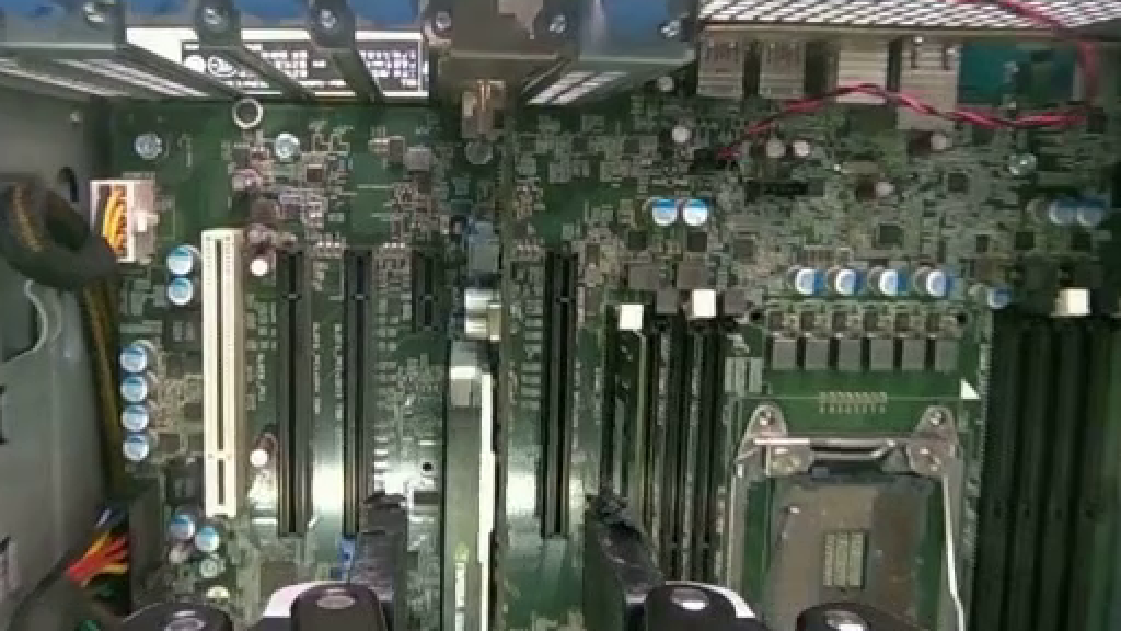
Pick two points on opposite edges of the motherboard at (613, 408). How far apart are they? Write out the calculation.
Physical size ≈ 27.3 cm
Endpoints: (125, 455), (991, 372)
Apparent size = √((991 − 125)² + (455 − 372)²) = 870 px
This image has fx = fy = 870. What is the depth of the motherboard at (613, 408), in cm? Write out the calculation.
Distance = focal length × physical size ÷ apparent size = 870 × 27.3 ÷ 870 = 27.3 cm
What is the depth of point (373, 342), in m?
0.267
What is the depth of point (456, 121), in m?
0.262
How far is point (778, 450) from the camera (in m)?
0.270
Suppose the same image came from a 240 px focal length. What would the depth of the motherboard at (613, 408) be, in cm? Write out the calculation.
Distance = focal length × physical size ÷ apparent size = 240 × 27.3 ÷ 870 = 7.5 cm
